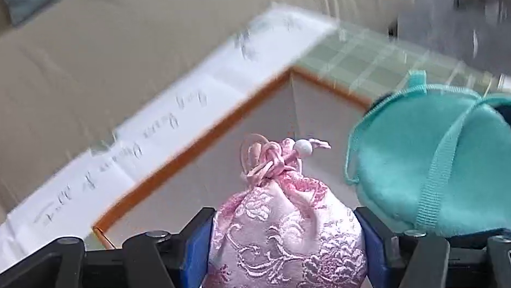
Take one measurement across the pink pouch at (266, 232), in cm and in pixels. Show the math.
True size ≈ 4.6 cm
Opposite edges: (213, 228), (363, 240)
Size in the image = √((363 - 213)² + (240 - 228)²) = 150 px
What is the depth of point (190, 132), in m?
0.46
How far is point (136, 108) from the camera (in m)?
0.51
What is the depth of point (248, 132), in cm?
32.8
